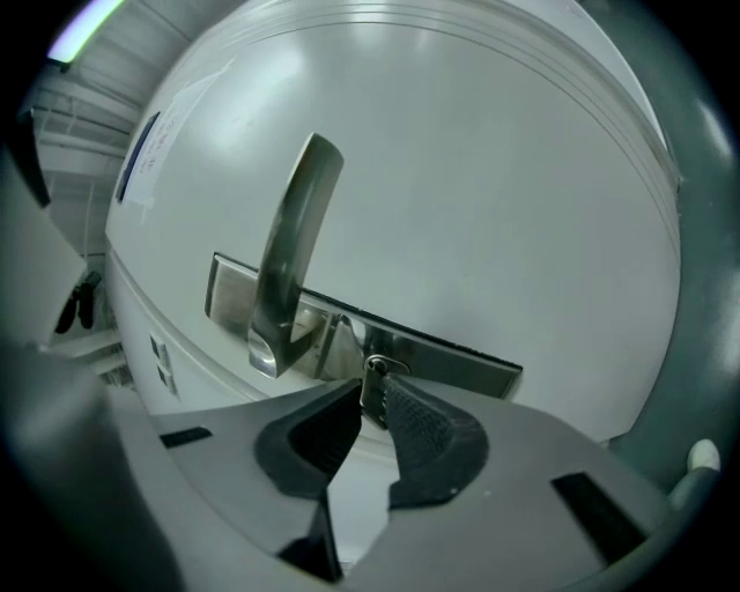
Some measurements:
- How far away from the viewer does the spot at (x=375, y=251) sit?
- 0.150 m
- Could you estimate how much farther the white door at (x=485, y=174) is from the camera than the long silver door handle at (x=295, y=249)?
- 0.042 m
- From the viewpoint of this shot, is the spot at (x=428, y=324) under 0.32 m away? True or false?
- true
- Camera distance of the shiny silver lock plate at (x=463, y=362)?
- 0.145 m
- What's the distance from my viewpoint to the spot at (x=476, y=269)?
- 0.146 m
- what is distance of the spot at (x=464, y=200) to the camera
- 0.142 m
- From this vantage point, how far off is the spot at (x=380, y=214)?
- 0.147 m
